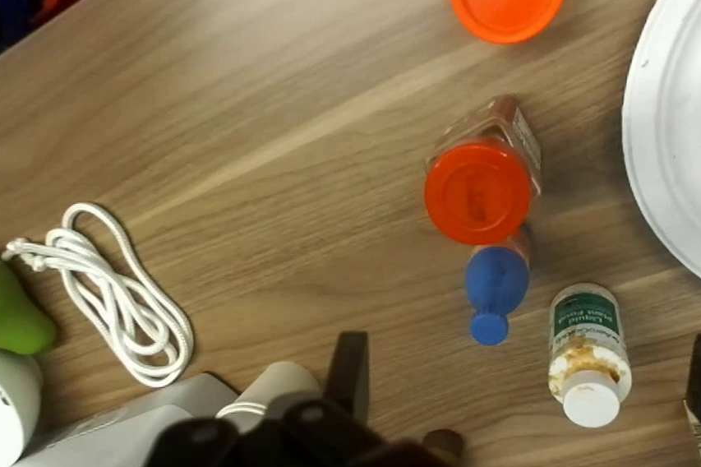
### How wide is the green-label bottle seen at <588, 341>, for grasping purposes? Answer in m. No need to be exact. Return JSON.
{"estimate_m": 0.04}

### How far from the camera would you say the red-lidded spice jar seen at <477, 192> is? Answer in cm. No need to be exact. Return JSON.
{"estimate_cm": 25}

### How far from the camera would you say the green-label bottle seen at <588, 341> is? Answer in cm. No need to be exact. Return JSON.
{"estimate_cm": 31}

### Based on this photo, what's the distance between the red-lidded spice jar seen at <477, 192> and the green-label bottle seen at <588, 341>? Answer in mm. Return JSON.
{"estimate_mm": 111}

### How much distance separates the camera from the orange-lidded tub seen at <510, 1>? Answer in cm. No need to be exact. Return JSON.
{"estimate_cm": 27}

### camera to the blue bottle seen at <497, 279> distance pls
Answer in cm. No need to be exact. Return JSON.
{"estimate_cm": 29}

